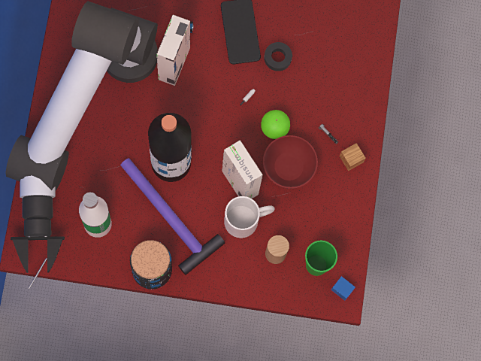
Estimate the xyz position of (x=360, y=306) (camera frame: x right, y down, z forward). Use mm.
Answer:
(259, 272, 2828)

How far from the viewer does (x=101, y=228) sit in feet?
9.072

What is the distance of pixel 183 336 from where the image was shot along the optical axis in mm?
3438

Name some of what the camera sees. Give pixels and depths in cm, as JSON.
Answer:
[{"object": "bottle", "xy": [95, 215], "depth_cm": 268.4}, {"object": "cup", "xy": [320, 257], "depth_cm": 284.7}]

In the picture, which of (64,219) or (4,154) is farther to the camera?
(4,154)

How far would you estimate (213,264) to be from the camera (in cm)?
283.9

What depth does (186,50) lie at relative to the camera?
114.61 inches

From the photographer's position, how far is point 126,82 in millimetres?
2926

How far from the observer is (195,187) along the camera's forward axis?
2.879 metres

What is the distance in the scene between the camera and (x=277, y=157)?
289.8 cm

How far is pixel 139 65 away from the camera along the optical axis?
9.534ft

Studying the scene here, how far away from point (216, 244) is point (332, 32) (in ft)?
1.848

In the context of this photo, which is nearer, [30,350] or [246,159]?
[246,159]

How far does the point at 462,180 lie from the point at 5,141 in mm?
1247

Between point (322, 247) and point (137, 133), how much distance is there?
1.596 feet

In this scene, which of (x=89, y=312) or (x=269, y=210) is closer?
(x=269, y=210)

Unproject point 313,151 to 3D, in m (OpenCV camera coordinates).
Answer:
(0.159, -0.063, 2.867)

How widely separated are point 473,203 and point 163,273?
1170 millimetres
